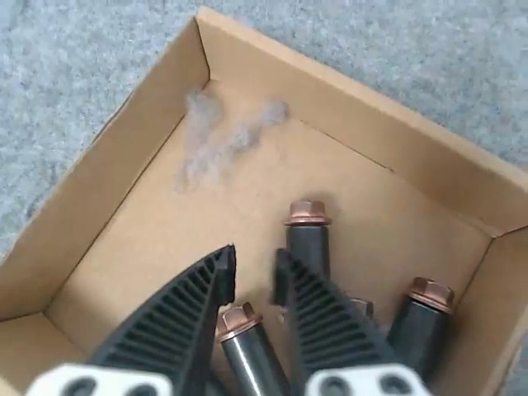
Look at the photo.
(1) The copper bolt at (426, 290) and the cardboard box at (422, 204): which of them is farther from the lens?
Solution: Looks like the cardboard box.
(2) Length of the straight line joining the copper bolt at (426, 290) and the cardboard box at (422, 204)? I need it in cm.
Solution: It's about 5.4 centimetres.
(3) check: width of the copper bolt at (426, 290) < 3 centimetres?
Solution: Yes.
